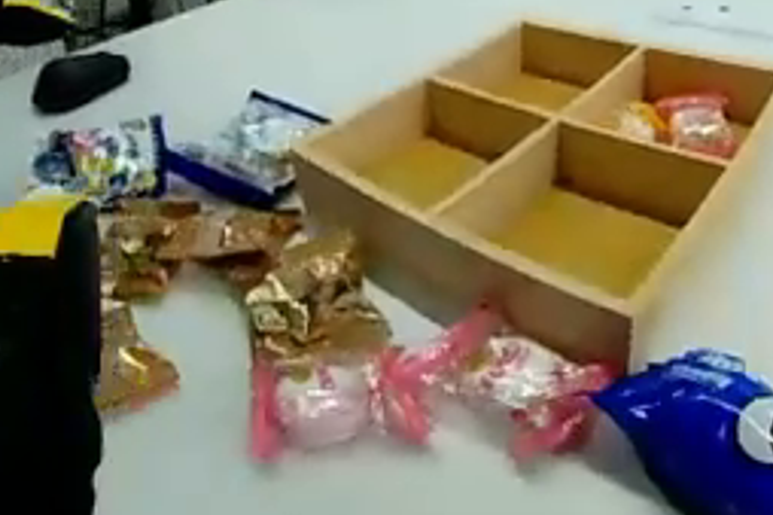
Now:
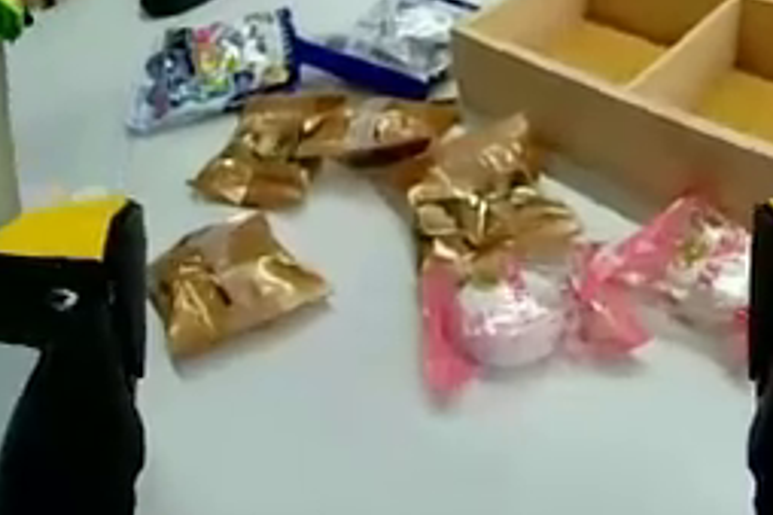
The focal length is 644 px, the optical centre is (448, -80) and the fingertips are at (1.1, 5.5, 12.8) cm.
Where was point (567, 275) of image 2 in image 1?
[369, 373]
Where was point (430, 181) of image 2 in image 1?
[265, 285]
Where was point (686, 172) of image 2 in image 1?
[482, 288]
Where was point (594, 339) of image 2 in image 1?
[390, 428]
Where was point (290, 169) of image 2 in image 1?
[152, 267]
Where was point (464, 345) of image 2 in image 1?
[282, 427]
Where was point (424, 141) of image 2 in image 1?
[261, 251]
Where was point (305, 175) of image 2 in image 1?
[165, 273]
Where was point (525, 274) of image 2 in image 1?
[332, 371]
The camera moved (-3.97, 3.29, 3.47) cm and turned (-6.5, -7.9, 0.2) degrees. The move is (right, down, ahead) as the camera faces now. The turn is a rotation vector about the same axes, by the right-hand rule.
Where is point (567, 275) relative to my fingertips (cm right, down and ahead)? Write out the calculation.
In image 1: (369, 373)
Lens distortion: too large to triangulate
Estimated depth ≈ 18.5 cm
Right of the camera ≈ 3.9 cm
Down from the camera ≈ 11.6 cm
From the fingertips = (right, down, depth) − fingertips = (3.9, 11.6, 18.5) − (1.1, 5.5, 12.8) = (2.8, 6.1, 5.7) cm
Is that point where the fingertips would close? no
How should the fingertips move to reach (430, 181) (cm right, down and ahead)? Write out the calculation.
In image 1: (265, 285)
Lens distortion: too large to triangulate
Estimated depth ≈ 24.7 cm
Right of the camera ≈ -0.7 cm
Down from the camera ≈ 10.6 cm
From the fingertips = (right, down, depth) − fingertips = (-0.7, 10.6, 24.7) − (1.1, 5.5, 12.8) = (-1.8, 5.1, 11.9) cm
Is that point where the fingertips would close? no
